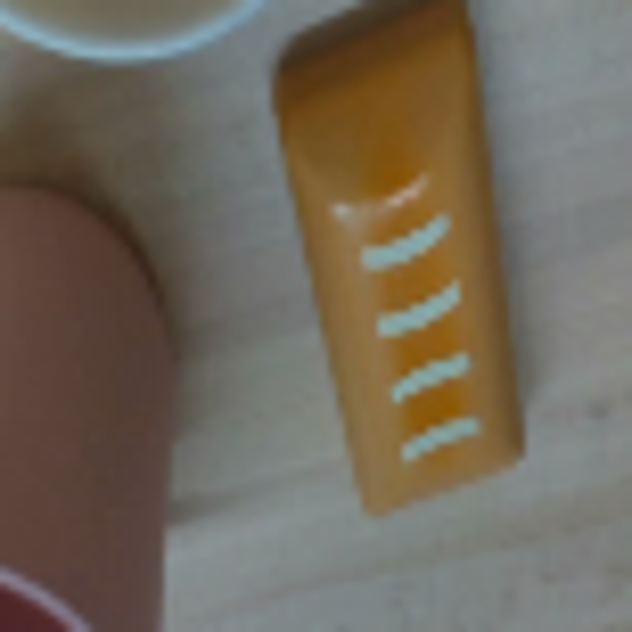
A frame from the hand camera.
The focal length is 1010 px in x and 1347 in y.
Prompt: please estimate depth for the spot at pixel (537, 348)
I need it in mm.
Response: It's 282 mm away.

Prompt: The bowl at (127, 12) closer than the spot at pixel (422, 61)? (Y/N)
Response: Y

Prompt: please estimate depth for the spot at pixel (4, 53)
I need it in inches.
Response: Roughly 9.4 in from the viewpoint.

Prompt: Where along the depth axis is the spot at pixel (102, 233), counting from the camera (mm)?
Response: Estimated at 248 mm.

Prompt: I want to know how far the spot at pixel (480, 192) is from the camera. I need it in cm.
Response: About 24.2 cm.

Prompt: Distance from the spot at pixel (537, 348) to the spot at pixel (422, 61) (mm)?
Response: It comes to 79 mm.

